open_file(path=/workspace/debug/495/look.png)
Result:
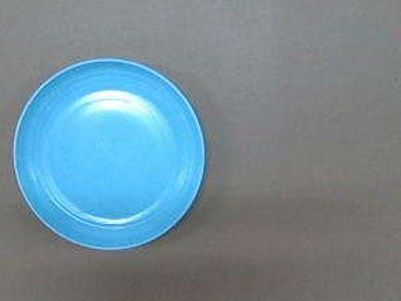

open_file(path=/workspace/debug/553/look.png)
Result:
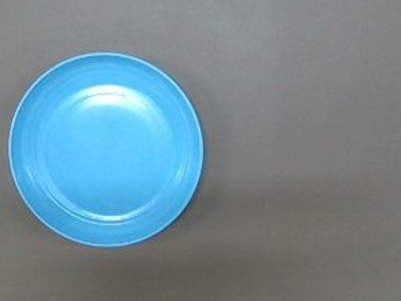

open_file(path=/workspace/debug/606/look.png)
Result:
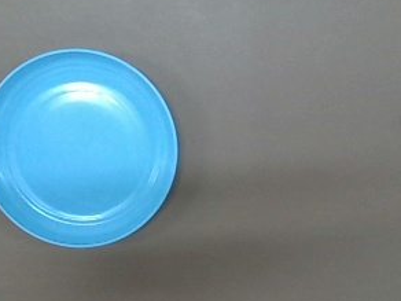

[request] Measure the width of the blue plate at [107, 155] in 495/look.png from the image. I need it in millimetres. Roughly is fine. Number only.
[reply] 199
